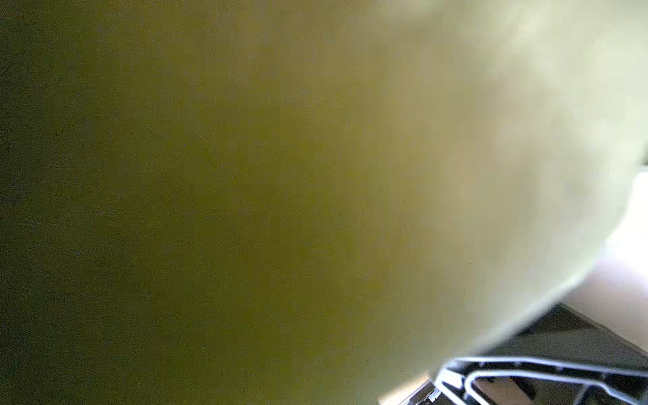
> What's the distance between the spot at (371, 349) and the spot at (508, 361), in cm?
8.8 cm
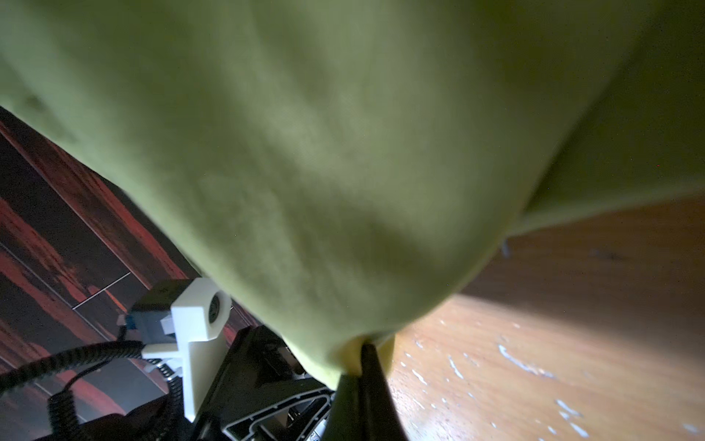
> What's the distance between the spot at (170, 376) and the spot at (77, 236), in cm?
62.5 cm
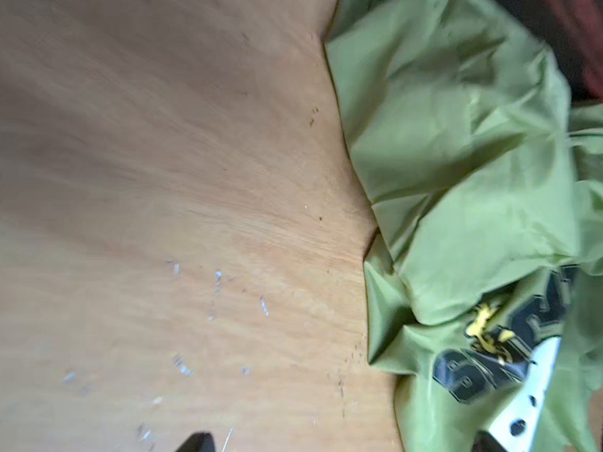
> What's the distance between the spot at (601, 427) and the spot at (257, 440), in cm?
61.4 cm
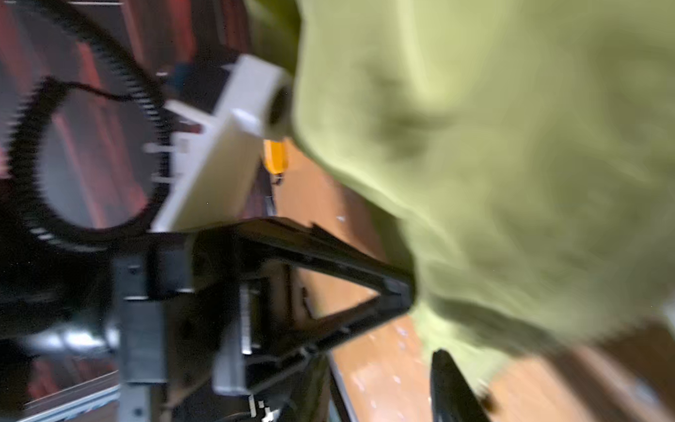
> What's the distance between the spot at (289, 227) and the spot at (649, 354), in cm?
12.6 cm
